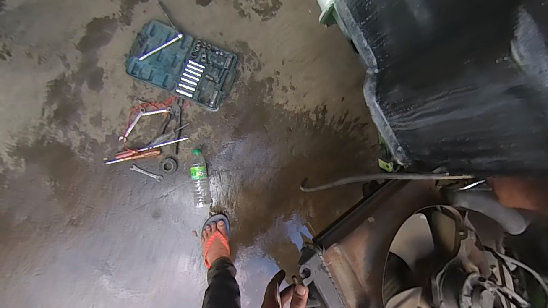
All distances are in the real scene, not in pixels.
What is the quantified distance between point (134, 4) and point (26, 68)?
0.458 meters

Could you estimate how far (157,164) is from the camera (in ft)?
3.297

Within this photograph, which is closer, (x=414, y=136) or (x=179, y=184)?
(x=414, y=136)

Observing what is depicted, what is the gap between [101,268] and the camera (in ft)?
3.138

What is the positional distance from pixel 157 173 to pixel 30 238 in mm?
468

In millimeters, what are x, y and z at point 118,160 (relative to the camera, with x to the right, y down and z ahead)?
(-586, 26, 995)

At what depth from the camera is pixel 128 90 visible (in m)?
1.014

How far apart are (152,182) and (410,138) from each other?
0.911 meters

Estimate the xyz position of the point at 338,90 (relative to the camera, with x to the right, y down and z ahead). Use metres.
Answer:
(0.274, -0.267, 1.118)

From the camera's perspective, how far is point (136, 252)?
97.9 cm

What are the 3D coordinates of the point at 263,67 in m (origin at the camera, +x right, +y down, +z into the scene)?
(-0.042, -0.357, 1.091)

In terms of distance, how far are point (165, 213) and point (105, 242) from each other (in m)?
0.223

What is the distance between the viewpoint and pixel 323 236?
441 mm

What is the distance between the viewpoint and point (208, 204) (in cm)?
102.8

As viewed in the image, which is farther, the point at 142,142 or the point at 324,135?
the point at 324,135

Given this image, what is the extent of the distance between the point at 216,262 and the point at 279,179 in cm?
39.3

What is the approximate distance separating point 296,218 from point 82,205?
31.64 inches

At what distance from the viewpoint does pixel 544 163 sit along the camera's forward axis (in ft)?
0.927

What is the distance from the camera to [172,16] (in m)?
1.017

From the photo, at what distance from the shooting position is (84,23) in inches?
39.66

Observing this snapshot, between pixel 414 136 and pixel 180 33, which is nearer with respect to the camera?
pixel 414 136
